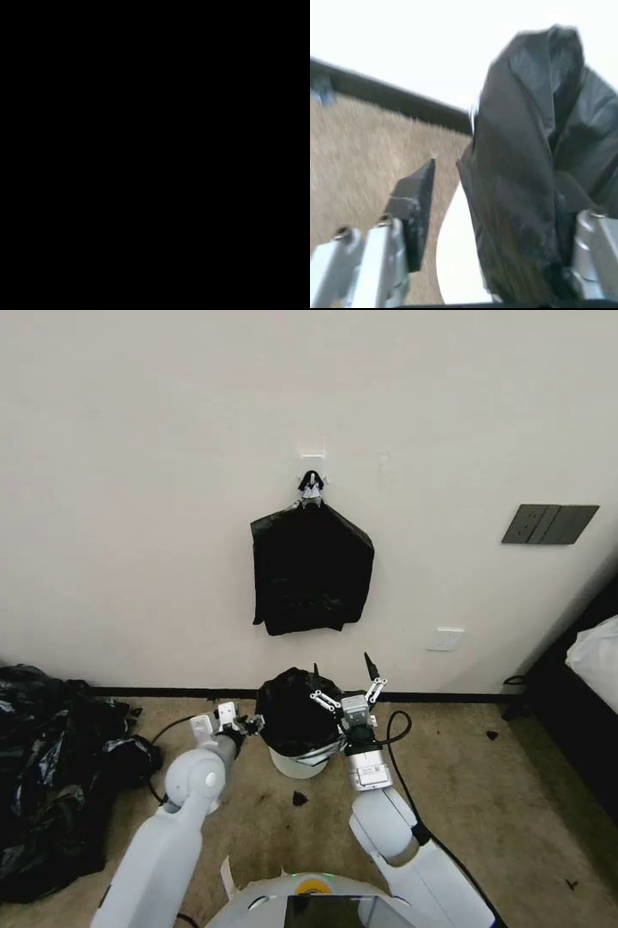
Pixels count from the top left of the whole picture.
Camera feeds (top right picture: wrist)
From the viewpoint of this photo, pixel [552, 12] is 32.8 centimetres away.
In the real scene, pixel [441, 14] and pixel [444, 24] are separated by 1.2 centimetres, point to point.
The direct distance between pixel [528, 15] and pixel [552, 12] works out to 3.7 centimetres.
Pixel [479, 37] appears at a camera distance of 35.9 centimetres.
